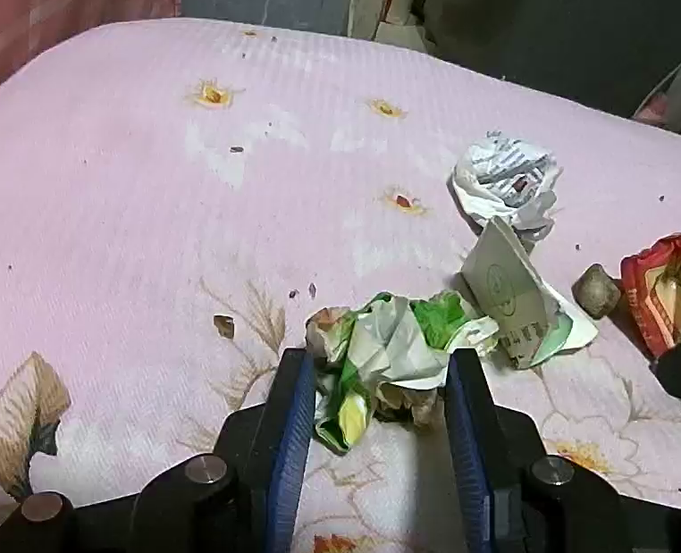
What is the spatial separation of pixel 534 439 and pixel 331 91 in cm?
15.1

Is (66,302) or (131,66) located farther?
(131,66)

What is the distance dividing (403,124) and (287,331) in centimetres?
10.6

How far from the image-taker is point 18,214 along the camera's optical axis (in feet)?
0.42

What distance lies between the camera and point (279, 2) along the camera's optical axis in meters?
0.57

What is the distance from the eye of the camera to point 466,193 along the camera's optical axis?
7.17 inches

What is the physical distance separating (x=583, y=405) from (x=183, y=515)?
0.11 m

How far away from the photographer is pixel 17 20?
195 millimetres

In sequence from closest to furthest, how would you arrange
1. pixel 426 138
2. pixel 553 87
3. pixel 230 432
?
pixel 230 432, pixel 426 138, pixel 553 87

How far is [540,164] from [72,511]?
17.3 centimetres

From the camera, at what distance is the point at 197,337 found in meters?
0.12

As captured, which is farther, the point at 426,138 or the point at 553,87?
the point at 553,87

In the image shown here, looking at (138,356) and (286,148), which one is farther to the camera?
(286,148)

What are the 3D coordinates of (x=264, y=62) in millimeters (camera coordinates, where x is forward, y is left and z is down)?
(196, 30, -80)

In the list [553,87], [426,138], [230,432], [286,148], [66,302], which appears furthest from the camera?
[553,87]

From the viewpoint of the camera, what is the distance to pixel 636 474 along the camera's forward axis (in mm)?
118

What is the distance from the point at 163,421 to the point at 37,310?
0.04 meters

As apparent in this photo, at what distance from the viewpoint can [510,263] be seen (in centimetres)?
13.6

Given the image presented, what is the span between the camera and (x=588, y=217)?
199mm

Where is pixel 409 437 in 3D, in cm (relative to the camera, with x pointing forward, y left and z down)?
(11.5, -1.5, 3.5)

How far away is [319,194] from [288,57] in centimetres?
7.5

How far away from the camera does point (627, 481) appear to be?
0.380ft

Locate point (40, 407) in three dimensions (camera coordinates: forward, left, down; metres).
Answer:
(0.098, 0.061, 0.028)
